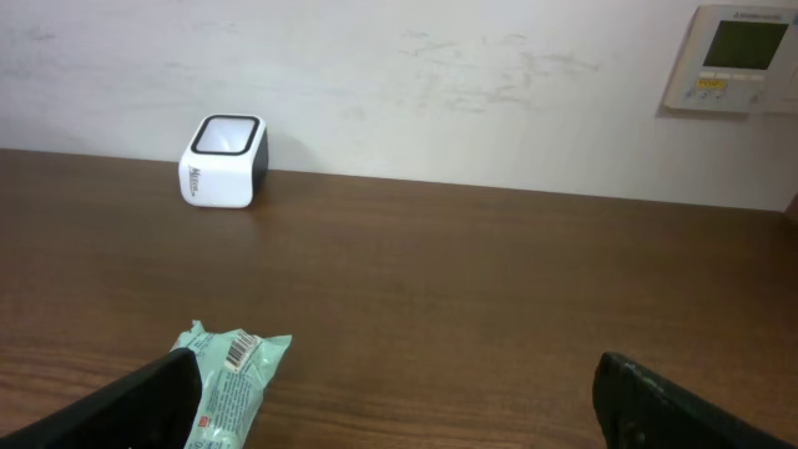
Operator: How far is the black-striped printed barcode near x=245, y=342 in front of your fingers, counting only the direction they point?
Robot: approximately 13.8 cm
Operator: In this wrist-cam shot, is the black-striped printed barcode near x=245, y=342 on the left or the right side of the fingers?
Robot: left
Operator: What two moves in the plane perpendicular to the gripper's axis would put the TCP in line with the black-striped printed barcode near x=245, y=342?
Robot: left by 10.1 cm; down by 11.2 cm
